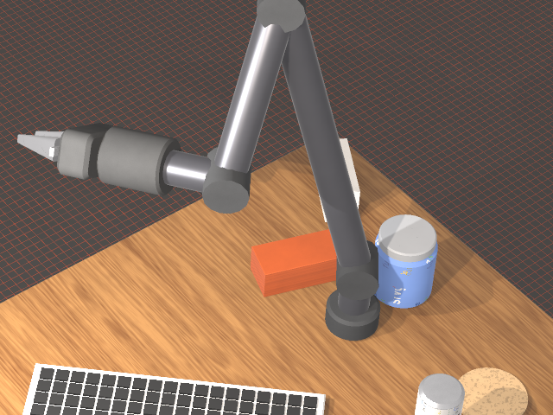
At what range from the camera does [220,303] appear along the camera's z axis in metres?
2.38

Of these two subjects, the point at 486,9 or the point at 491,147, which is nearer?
the point at 491,147

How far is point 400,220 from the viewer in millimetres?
2356

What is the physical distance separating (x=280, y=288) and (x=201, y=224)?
0.16 meters

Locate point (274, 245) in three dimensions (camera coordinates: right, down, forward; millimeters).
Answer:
(-3, 50, 2396)

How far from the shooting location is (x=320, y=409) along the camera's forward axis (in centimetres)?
224.4

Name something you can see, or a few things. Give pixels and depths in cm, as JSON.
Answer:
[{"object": "jar", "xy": [405, 260], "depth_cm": 232.2}, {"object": "coaster", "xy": [492, 392], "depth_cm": 228.8}]

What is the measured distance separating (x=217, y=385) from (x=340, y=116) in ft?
4.82

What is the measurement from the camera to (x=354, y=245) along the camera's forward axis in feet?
7.35

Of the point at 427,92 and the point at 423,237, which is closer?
the point at 423,237

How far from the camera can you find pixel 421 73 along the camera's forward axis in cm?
376.9

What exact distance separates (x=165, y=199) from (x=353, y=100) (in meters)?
0.47

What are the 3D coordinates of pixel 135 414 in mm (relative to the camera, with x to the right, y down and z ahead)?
(-169, 248, 2222)

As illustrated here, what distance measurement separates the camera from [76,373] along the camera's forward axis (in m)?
2.26

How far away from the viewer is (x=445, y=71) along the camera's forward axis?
3.78 meters

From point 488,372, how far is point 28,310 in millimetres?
585

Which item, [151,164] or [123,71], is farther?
[123,71]

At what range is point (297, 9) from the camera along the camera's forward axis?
1976mm
